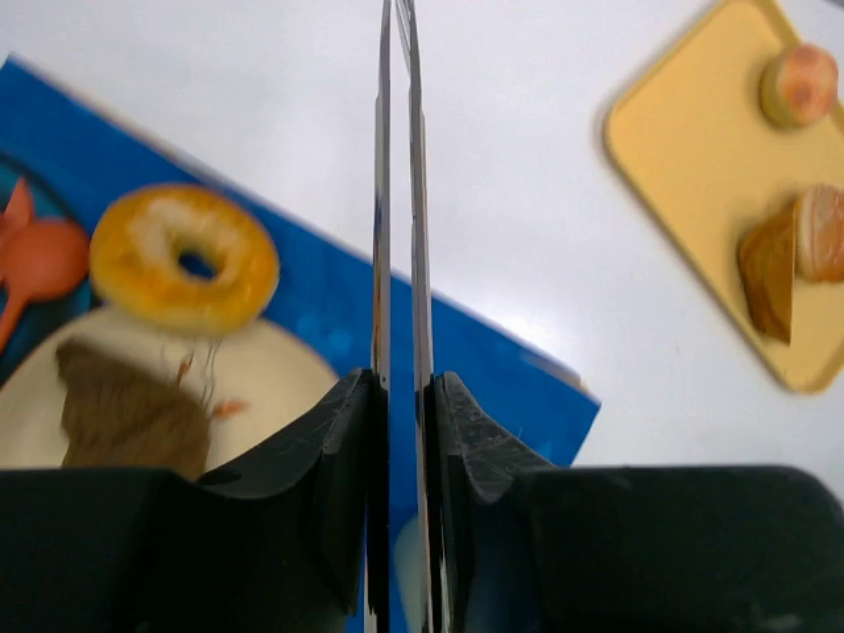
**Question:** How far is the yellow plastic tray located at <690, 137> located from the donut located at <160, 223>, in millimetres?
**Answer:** 397

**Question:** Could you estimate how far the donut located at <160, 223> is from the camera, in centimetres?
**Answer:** 25.8

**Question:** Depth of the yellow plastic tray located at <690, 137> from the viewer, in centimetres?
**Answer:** 41.7

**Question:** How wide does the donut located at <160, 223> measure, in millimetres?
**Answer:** 88

